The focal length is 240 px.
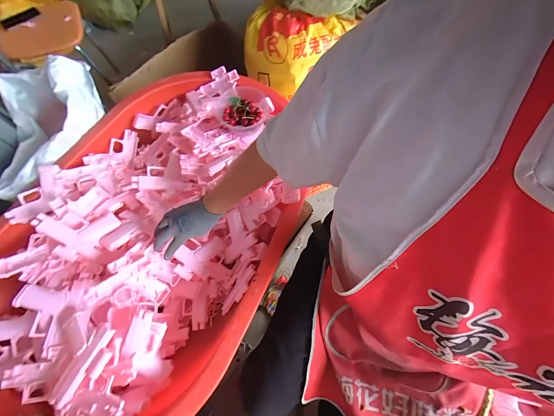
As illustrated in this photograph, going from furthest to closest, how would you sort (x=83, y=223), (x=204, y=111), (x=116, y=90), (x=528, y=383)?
(x=116, y=90), (x=204, y=111), (x=83, y=223), (x=528, y=383)

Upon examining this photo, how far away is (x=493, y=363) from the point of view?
0.213m

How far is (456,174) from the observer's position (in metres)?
0.166

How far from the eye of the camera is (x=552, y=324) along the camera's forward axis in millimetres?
164

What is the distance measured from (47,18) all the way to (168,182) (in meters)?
1.018

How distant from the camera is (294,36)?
71.0cm

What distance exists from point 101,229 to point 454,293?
0.671 metres

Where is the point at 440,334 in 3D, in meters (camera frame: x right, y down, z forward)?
(0.152, 0.118, 0.225)

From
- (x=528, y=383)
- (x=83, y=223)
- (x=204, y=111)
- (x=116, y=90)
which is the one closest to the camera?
(x=528, y=383)

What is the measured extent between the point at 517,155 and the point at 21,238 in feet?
2.777

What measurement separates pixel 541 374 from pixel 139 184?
71.6cm

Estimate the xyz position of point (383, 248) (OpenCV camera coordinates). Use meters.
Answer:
(0.100, 0.038, 0.226)

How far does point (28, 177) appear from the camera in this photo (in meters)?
0.595

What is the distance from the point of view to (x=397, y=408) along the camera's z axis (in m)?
0.455

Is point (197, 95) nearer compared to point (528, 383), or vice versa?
point (528, 383)

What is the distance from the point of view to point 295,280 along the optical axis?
56.8 centimetres

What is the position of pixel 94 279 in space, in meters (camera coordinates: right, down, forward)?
(-0.418, 0.165, 0.554)

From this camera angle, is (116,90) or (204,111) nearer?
(204,111)

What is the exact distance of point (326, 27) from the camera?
2.461 feet

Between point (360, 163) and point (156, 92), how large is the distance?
2.403 feet

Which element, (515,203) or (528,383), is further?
(528,383)

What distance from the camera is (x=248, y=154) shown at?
0.460m

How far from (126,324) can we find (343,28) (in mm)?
1032
